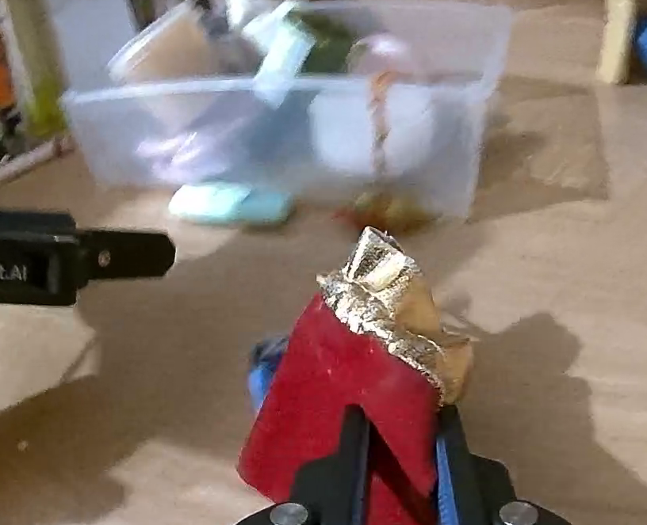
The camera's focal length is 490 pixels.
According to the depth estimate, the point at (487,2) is 0.39 metres from the camera.
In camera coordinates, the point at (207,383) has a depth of 0.19 metres.
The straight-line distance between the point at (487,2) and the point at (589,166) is 0.22 metres.
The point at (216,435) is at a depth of 0.17 metres.
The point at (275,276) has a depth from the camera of 0.23 metres.
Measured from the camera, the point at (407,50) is 0.26 metres away.
